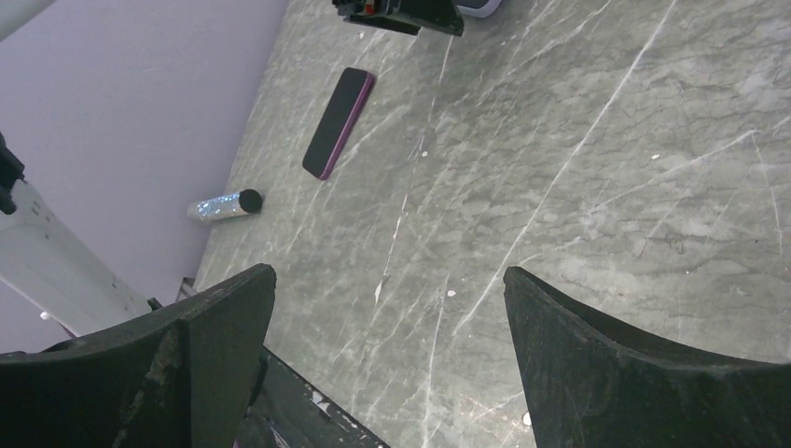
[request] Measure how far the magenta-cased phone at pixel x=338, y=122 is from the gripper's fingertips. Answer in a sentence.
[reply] The distance from the fingertips to the magenta-cased phone at pixel x=338, y=122 is 39.7 cm.
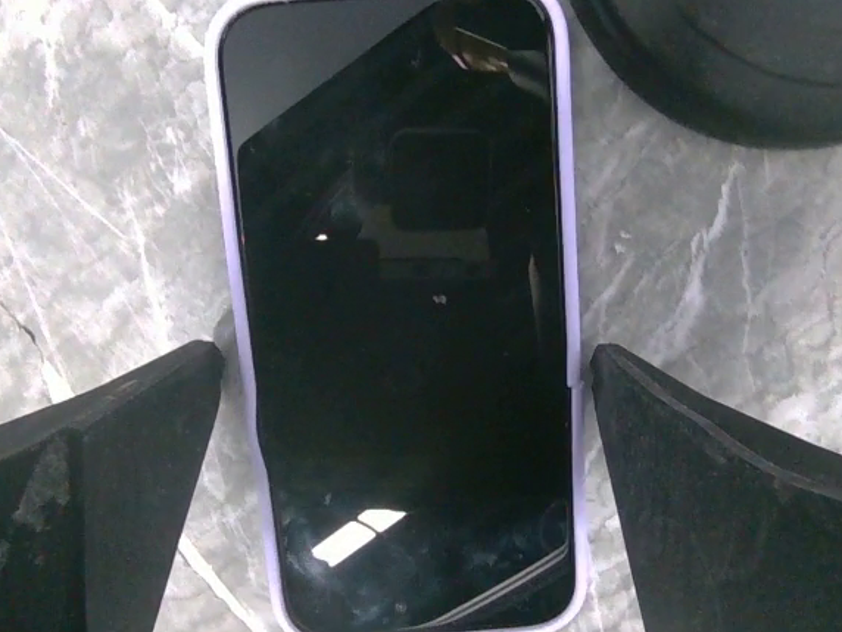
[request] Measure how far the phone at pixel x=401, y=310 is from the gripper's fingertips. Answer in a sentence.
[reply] The distance from the fingertips to the phone at pixel x=401, y=310 is 1.1 cm.
